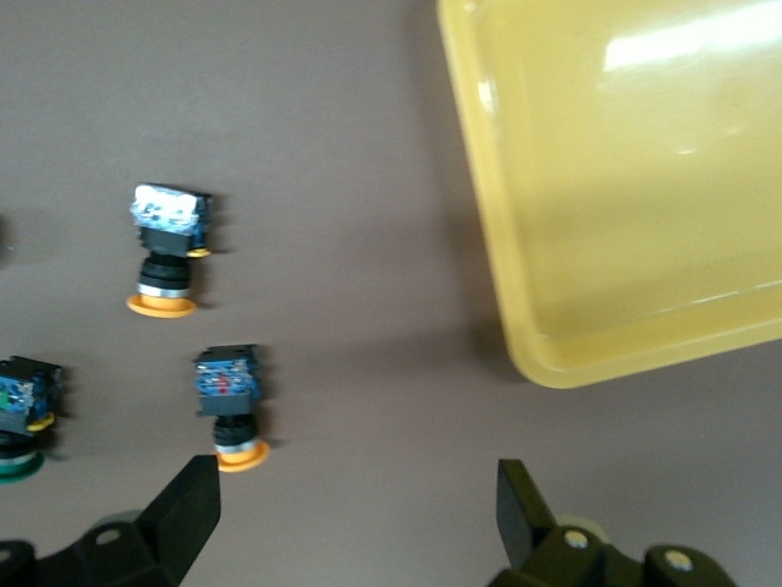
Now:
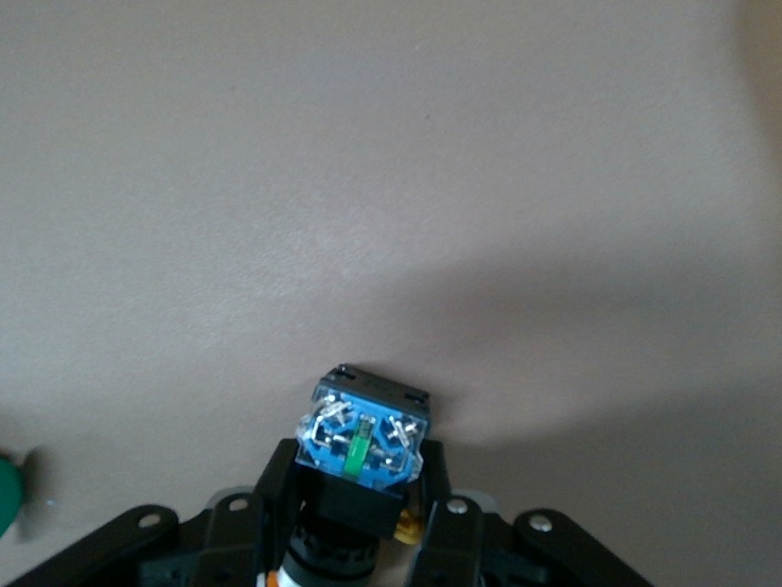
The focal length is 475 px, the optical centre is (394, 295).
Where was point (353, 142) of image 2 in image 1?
[200, 48]
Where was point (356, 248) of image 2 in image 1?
[200, 113]
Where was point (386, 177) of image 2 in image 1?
[218, 73]
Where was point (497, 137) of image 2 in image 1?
[281, 58]
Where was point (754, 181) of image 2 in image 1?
[409, 103]
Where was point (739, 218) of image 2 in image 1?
[401, 122]
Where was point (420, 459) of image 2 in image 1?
on the gripper
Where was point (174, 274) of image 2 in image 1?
[88, 114]
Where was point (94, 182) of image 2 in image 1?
[29, 45]
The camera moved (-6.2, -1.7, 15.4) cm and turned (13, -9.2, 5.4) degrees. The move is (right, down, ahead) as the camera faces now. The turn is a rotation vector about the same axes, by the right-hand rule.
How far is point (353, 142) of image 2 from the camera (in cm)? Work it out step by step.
In image 1: (200, 48)
Lens distortion: small
Without the rotation = (200, 48) rotated by (-13, 9.2, -5.4) degrees = (281, 194)
Disparity in x = 281 - 353 = -72 px
Pixels from centre = 281 - 394 = -113 px
Depth = (focal length * move right - pixels from centre * move ahead) / disparity = (475 * (-6.2) - (-113) * 15.4) / (-72) = (-2945 - (-1740.2)) / (-72) = -1204.8 / (-72) = 16.7 cm
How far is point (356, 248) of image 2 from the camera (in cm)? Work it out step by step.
In image 1: (200, 113)
Lens distortion: small
Without the rotation = (200, 113) rotated by (-13, 9.2, -5.4) degrees = (282, 248)
Disparity in x = 282 - 356 = -74 px
Pixels from centre = 282 - 394 = -112 px
Depth = (focal length * move right - pixels from centre * move ahead) / disparity = (475 * (-6.2) - (-112) * 15.4) / (-74) = (-2945 - (-1724.8)) / (-74) = -1220.2 / (-74) = 16.5 cm
